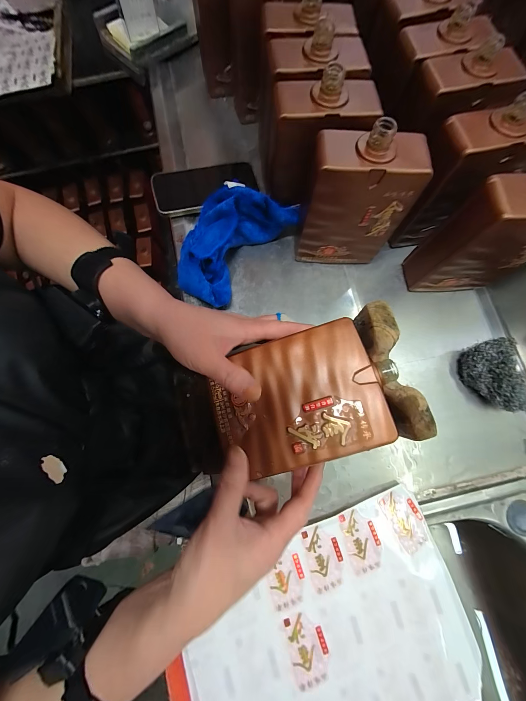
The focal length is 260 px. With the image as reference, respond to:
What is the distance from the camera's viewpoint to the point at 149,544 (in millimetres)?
401

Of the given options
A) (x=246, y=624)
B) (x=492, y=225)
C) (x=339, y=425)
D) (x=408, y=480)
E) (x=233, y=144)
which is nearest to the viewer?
(x=339, y=425)

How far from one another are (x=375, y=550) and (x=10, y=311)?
423 mm

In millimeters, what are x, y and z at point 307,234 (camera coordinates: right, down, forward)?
(56, -146, 325)

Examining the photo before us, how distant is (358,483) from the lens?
318mm

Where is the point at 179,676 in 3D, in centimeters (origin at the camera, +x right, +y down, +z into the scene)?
(-8.5, 33.2, 26.3)

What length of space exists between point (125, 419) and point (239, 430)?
179mm

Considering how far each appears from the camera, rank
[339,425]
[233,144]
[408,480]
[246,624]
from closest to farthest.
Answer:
[339,425] < [246,624] < [408,480] < [233,144]

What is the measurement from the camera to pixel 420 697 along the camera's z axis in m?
0.266

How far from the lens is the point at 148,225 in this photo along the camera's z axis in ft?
2.788

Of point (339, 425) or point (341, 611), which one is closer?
point (339, 425)

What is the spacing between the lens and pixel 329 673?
10.52 inches

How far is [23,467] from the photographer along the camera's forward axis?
179mm

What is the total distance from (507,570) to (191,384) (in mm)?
1364

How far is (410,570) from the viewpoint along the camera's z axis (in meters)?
0.289

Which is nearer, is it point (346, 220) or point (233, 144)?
point (346, 220)

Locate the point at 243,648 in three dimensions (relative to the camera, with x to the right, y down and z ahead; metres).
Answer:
(-0.020, 0.310, 0.270)

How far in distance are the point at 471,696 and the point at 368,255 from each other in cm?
50.5

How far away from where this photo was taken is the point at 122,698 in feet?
0.601

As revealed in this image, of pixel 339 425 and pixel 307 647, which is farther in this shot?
pixel 307 647

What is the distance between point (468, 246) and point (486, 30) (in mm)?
235

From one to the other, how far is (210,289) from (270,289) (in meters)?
0.085

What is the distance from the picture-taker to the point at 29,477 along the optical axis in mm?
179
